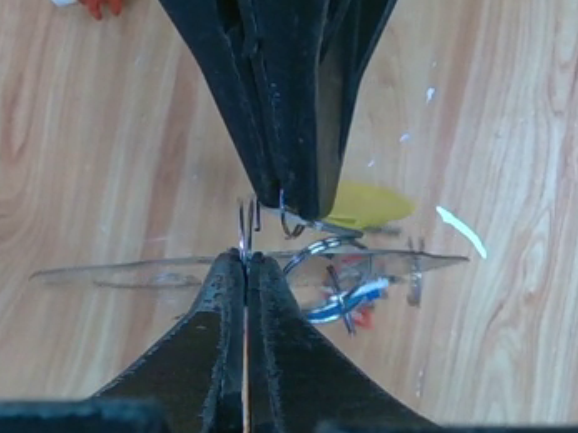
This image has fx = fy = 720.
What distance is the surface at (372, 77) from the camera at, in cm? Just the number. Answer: 37.6
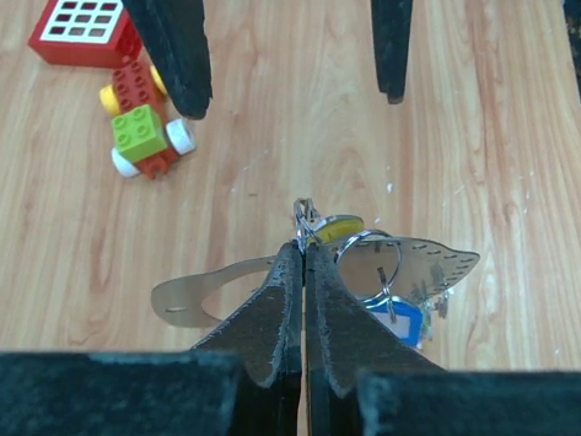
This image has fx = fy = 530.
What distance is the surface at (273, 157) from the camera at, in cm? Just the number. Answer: 41.4
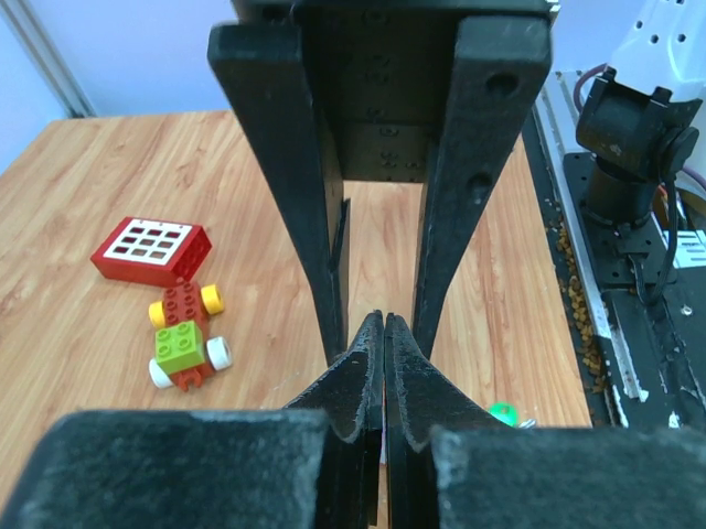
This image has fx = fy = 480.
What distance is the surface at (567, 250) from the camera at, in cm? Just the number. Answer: 47.0
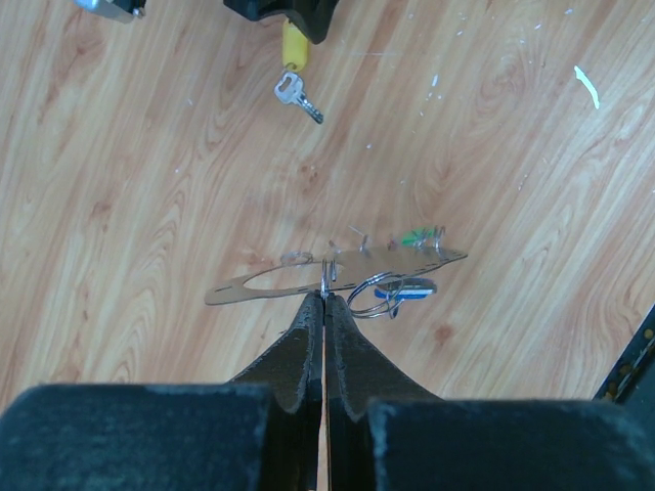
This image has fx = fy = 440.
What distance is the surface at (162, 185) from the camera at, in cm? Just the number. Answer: 42.3
